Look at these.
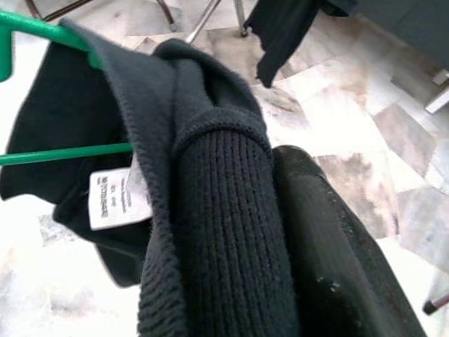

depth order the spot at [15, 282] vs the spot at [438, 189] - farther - the spot at [438, 189]
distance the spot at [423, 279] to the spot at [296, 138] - 55.6 centimetres
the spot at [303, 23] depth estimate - 84.8 centimetres
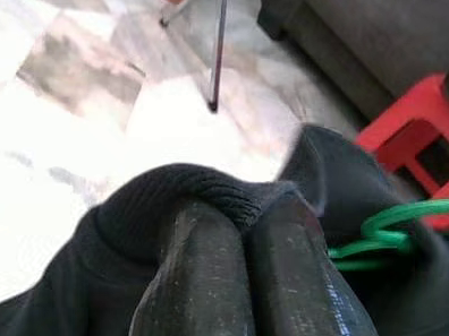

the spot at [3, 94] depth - 103.2 centimetres
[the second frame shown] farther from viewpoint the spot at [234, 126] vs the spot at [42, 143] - the spot at [234, 126]
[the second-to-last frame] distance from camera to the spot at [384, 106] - 139.0 centimetres
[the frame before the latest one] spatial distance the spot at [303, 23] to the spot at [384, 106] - 70.5 centimetres
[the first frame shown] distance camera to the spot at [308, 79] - 132.5 centimetres
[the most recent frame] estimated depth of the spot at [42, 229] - 86.4 centimetres
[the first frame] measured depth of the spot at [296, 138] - 115.9 centimetres
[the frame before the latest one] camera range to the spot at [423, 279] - 106.1 centimetres
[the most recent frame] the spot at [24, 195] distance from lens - 89.3 centimetres
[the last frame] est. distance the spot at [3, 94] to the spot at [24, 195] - 28.6 centimetres
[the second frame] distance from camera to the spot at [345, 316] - 6.0 centimetres
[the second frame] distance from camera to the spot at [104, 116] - 112.1 centimetres
